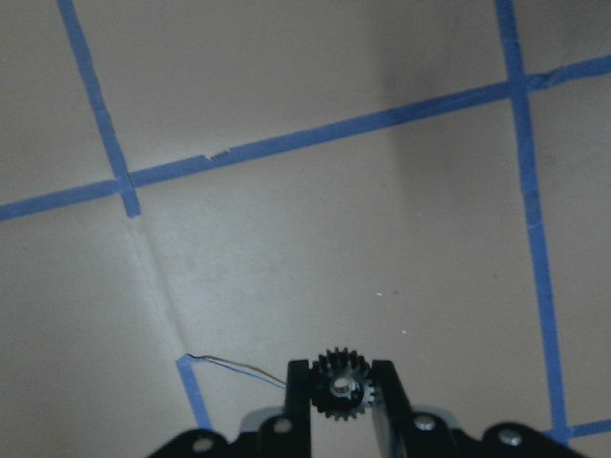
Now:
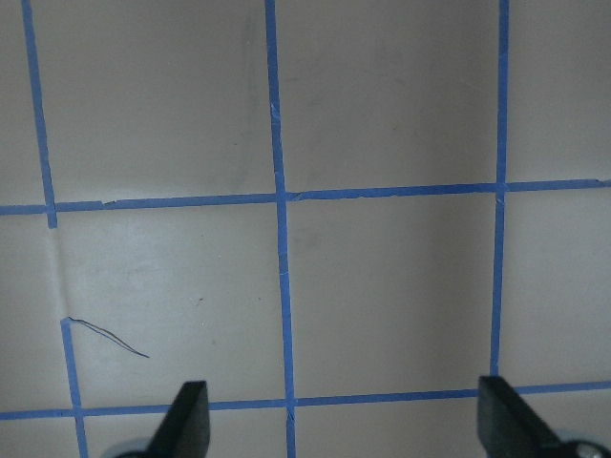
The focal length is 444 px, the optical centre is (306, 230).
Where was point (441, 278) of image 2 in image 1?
out of view
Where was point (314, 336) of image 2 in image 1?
[595, 322]
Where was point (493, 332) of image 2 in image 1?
out of view
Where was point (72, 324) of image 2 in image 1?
[194, 365]
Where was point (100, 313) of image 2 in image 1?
[235, 341]
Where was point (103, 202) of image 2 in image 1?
[208, 157]
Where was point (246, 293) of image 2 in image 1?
[472, 269]
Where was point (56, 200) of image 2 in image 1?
[131, 168]
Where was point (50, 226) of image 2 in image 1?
[129, 214]
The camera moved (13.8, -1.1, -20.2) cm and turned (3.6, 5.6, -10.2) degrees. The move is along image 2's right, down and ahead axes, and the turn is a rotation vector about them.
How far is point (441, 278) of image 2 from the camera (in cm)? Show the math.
Same point in image 1: out of view, so can't triangulate
Depth: about 49.7 cm
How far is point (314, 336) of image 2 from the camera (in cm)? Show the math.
Same point in image 1: (595, 322)
Lens distortion: small
Without the rotation = (595, 322) rotated by (-3.6, -5.6, 10.2) degrees = (519, 390)
Parallax in x = 519 - 314 = 205 px
Pixels from centre = 519 - 306 = 213 px
Depth = (focal length * move right - pixels from centre * move ahead) / parallax = (444 * 13.8 - 213 * (-20.2)) / 205 = (6127.2 - (-4302.6)) / 205 = 10429.8 / 205 = 50.9 cm
